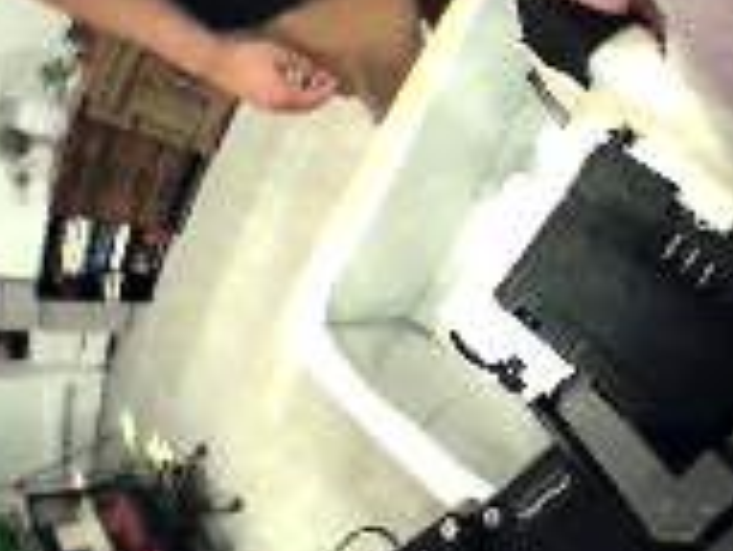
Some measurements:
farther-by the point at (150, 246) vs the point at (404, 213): 6.4 ft
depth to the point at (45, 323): 6.5 ft
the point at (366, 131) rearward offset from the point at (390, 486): 0.7 ft
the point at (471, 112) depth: 0.9 ft
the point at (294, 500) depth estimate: 4.7 ft
